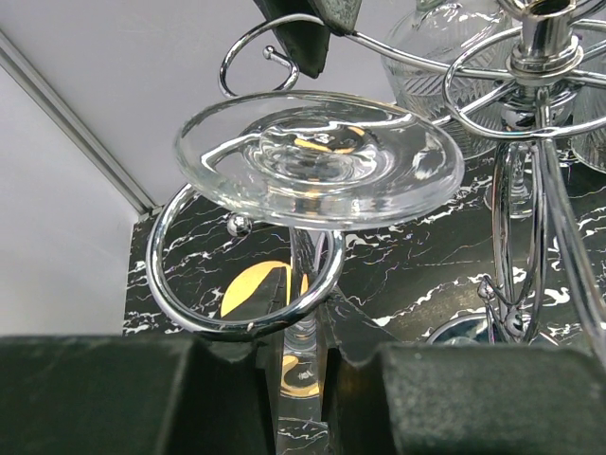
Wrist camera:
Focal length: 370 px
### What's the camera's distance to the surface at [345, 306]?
0.103 m

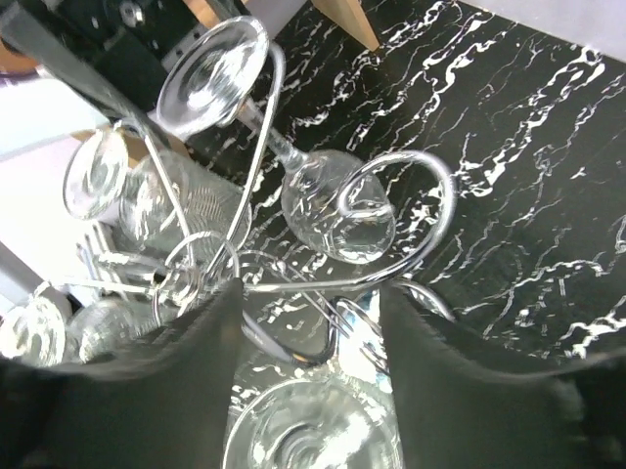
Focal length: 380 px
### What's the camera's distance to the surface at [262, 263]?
0.587 m

